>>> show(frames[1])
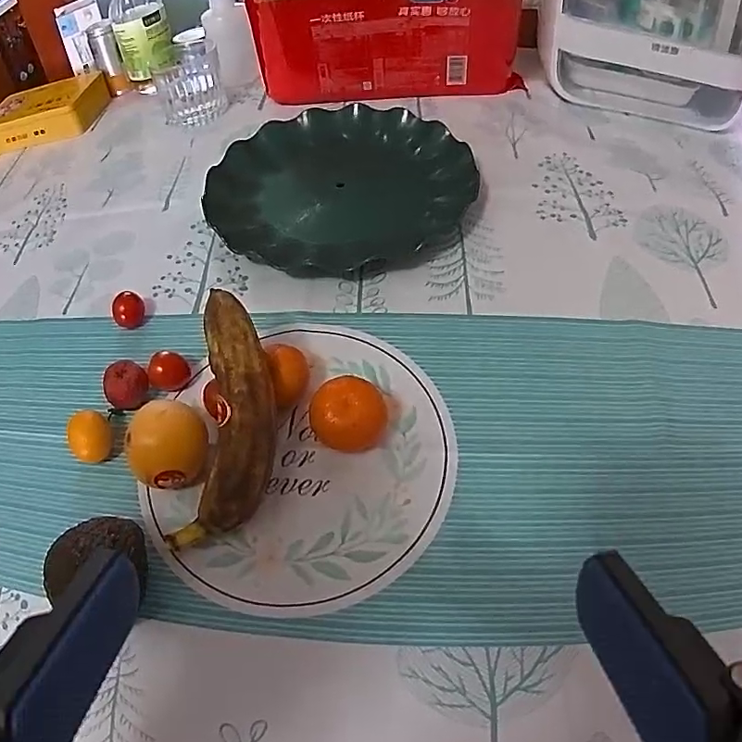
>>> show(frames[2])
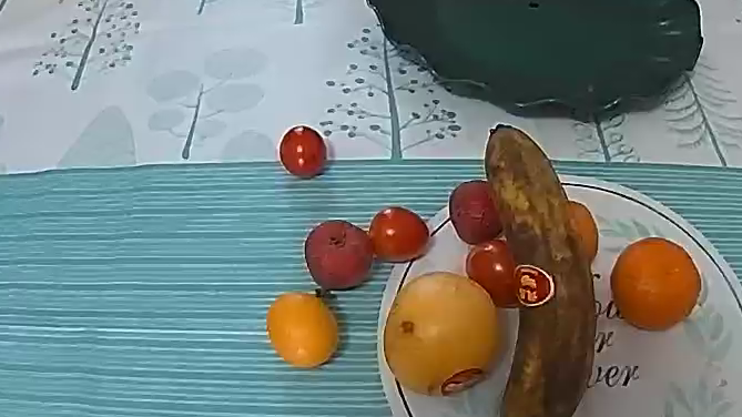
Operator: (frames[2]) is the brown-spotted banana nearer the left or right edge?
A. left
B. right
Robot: B. right
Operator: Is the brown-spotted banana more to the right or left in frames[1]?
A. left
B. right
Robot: A. left
